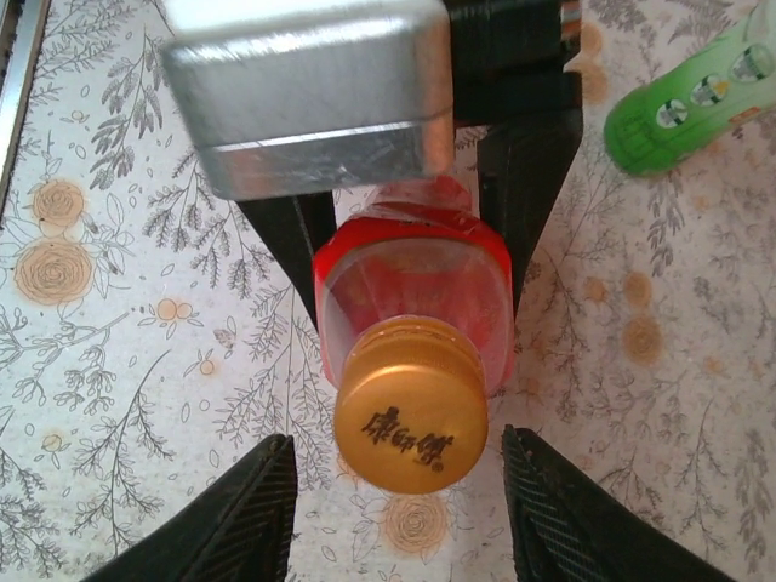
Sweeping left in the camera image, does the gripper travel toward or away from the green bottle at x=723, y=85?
away from
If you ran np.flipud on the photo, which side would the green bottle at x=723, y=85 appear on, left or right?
right
